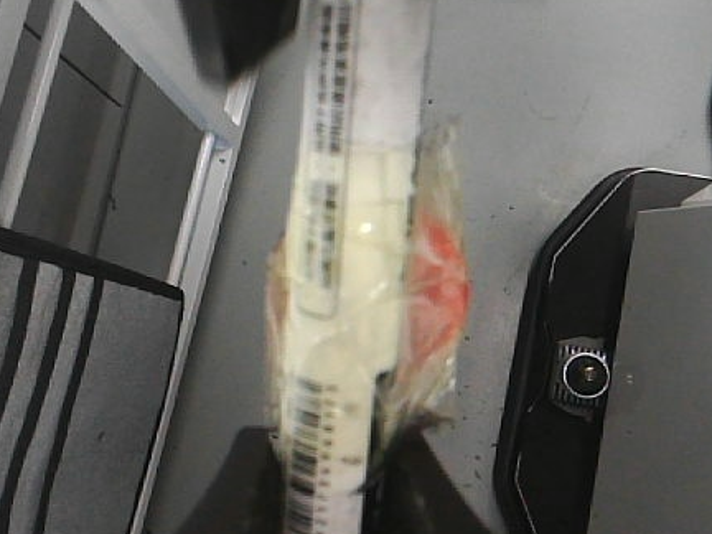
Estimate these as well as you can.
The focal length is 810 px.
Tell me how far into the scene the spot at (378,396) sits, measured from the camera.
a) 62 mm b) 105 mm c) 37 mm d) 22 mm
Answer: b
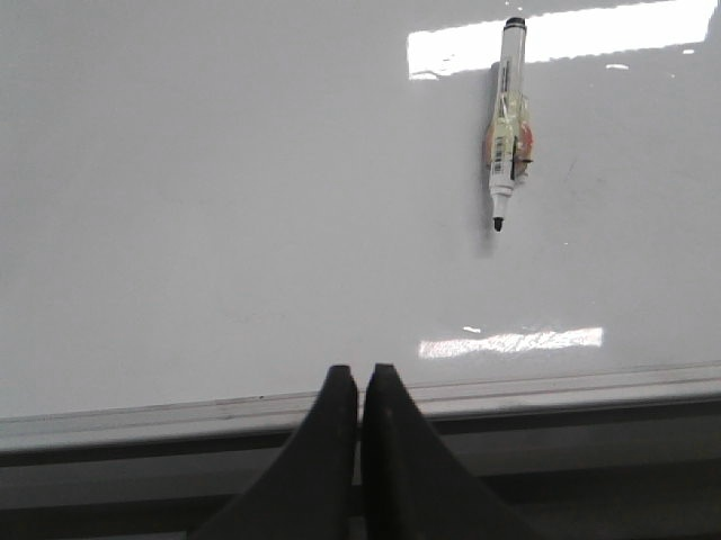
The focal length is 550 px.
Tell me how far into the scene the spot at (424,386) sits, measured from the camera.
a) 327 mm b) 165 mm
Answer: a
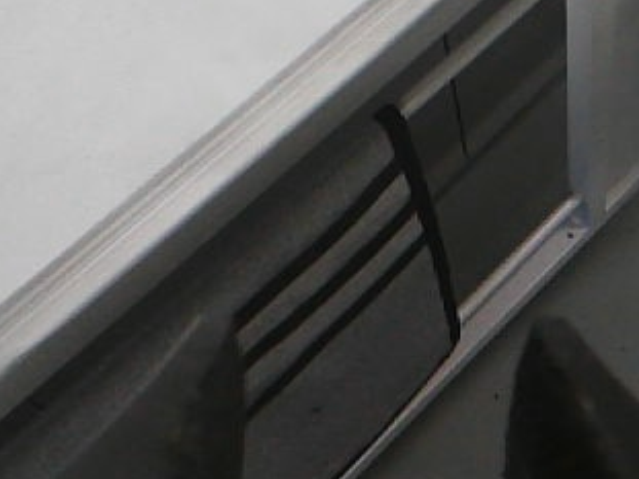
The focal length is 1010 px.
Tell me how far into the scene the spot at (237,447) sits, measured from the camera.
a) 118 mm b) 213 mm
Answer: a
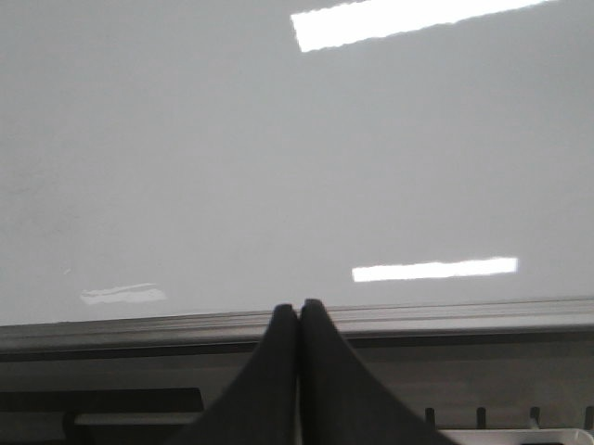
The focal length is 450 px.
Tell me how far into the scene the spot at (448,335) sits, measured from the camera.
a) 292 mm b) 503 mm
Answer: a
